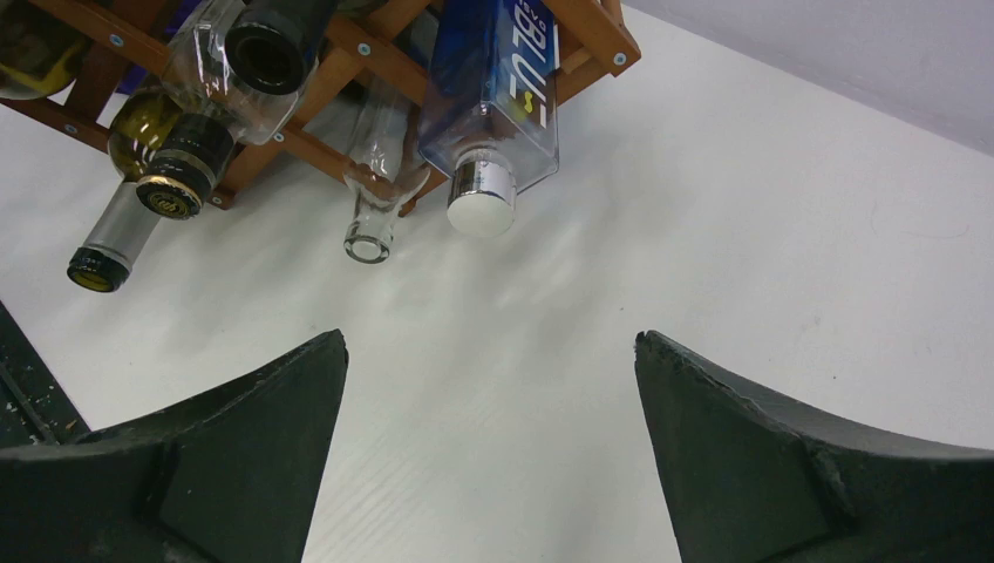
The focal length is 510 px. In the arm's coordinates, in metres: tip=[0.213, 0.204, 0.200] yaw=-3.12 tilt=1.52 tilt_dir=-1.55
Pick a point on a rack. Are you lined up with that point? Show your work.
Rack: pixel (598, 49)
Spot straight below the gripper: (487, 498)
Gap right in the picture ≈ 0.063 m
Gap up in the picture ≈ 0.214 m
Picture right, in the arm's axes = (cos(yaw), sin(yaw)) = (cos(-3.12), sin(-3.12)) = (-1.000, -0.022)
Picture up, in the arm's axes = (-sin(yaw), cos(yaw)) = (0.022, -1.000)
Move = gap right · picture right + gap up · picture up = 0.063 · (-1.000, -0.022) + 0.214 · (0.022, -1.000) = (-0.058, -0.215) m
New position = tip + move = (0.213, 0.204) + (-0.058, -0.215) = (0.155, -0.011) m
Length of the move = √((-0.058)² + (-0.215)²) = 0.223 m
Lined up (within 0.02 m)? 0.223 ≥ 0.02, so no
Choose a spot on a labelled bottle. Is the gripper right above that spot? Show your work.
Labelled bottle: pixel (42, 47)
Spot straight below the gripper: (487, 498)
Gap right in the picture ≈ -0.281 m
Gap up in the picture ≈ 0.228 m
Picture right, in the arm's axes = (cos(yaw), sin(yaw)) = (cos(-3.12), sin(-3.12)) = (-1.000, -0.022)
Picture up, in the arm's axes = (-sin(yaw), cos(yaw)) = (0.022, -1.000)
Move = gap right · picture right + gap up · picture up = -0.281 · (-1.000, -0.022) + 0.228 · (0.022, -1.000) = (0.286, -0.222) m
New position = tip + move = (0.213, 0.204) + (0.286, -0.222) = (0.499, -0.018) m
Length of the move = √(0.286² + (-0.222)²) = 0.362 m
Lined up (within 0.02 m)? 0.362 ≥ 0.02, so no
